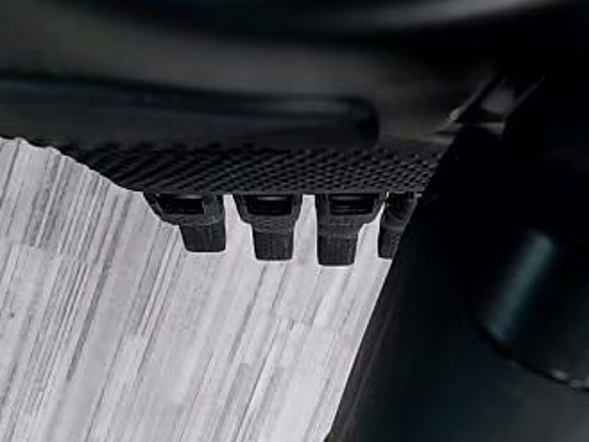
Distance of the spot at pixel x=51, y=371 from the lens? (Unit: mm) That's 673 millimetres.
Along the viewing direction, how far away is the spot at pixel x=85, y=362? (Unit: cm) Somewhere near 70.5 centimetres.
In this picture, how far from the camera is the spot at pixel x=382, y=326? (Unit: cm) Around 6.9 centimetres.
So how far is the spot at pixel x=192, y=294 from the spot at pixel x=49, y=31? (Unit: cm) Close to 77.0 centimetres.
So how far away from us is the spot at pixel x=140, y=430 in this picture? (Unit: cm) 79.6 centimetres or so.
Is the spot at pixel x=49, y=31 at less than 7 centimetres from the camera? yes
